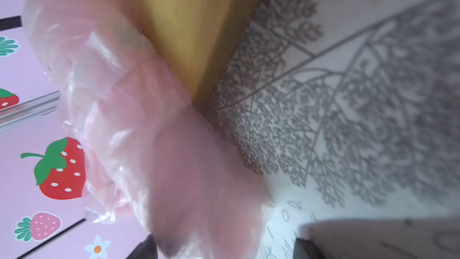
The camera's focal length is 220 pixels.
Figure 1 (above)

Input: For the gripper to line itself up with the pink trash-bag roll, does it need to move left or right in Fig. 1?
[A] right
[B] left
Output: B
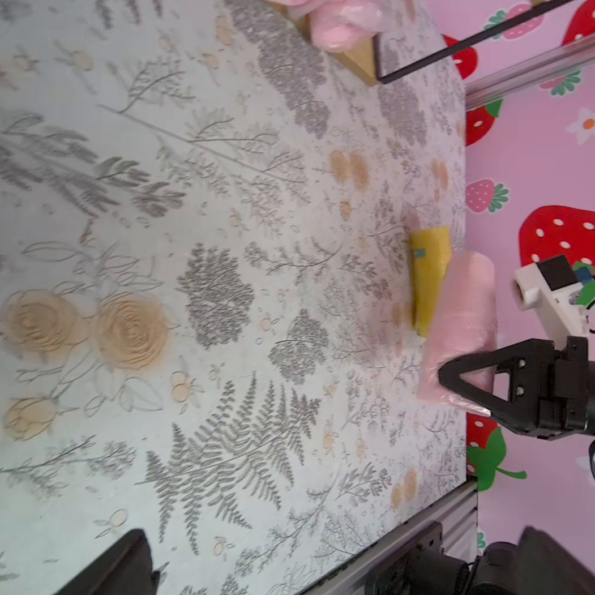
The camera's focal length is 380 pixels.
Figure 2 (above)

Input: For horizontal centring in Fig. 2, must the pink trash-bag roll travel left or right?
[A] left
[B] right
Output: A
